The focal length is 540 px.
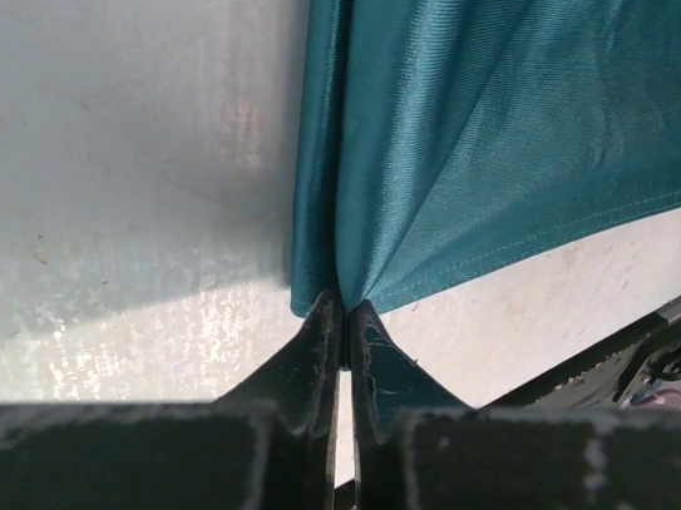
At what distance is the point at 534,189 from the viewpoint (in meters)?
0.185

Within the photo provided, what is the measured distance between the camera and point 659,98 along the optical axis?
19.8 centimetres

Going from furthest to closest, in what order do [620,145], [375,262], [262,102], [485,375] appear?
[485,375] → [620,145] → [375,262] → [262,102]

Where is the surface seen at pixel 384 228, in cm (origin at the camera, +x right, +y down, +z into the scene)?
(1.2, -0.7, 14.3)

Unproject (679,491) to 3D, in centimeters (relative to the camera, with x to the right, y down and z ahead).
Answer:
(1.9, 1.4, 3.0)

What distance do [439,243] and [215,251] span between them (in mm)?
71

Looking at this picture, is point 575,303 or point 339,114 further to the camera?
point 575,303

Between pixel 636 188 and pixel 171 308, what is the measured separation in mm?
191

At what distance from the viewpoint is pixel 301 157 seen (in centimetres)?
13.1

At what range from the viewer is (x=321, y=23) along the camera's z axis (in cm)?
11.2

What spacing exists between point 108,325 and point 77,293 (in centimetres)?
1.3

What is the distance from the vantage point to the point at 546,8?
14.3 centimetres

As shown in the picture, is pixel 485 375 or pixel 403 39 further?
pixel 485 375

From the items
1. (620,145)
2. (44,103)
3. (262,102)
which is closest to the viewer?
(44,103)

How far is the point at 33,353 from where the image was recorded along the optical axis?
0.124 m

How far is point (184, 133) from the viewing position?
11.2 centimetres

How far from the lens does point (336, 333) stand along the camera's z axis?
11.4 cm

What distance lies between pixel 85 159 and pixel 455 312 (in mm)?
162

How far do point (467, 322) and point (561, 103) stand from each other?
10.5 centimetres

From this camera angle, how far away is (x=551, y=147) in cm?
17.7

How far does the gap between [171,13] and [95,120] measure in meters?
0.025

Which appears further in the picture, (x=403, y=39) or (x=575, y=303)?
(x=575, y=303)

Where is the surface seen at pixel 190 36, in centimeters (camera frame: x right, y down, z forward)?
(-2.9, -4.1, 10.2)
